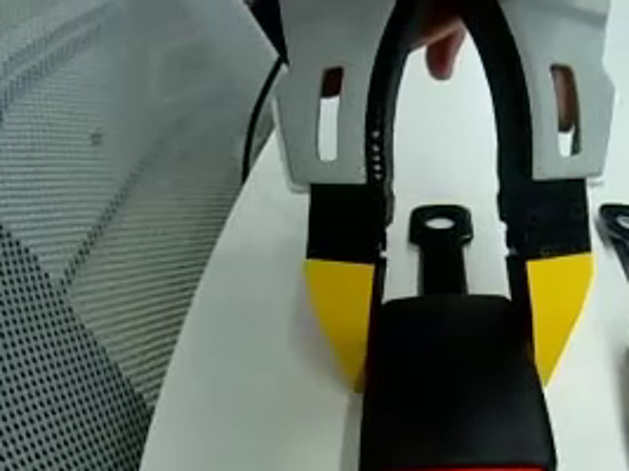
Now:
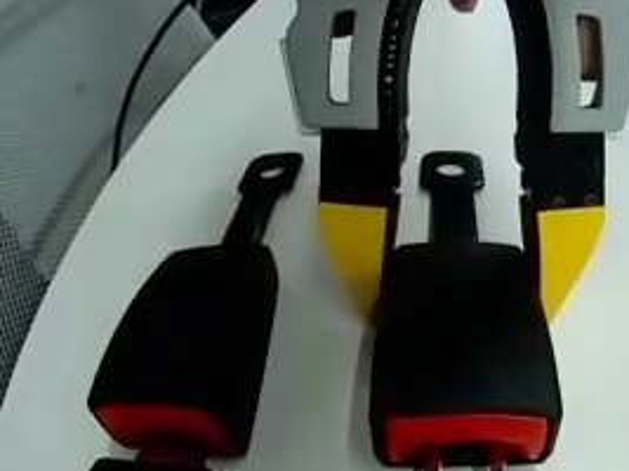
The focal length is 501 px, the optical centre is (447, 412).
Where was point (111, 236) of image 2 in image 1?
[262, 276]
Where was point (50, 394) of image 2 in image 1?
[229, 454]
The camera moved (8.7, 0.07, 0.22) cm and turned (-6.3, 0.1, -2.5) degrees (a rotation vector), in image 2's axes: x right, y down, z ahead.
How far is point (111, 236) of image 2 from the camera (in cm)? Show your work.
Match in image 1: (262, 276)
Lens distortion: too large to triangulate
Estimated depth ≈ 19.6 cm
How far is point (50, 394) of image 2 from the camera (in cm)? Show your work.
Match in image 1: (229, 454)
Lens distortion: too large to triangulate
Estimated depth ≈ 15.7 cm
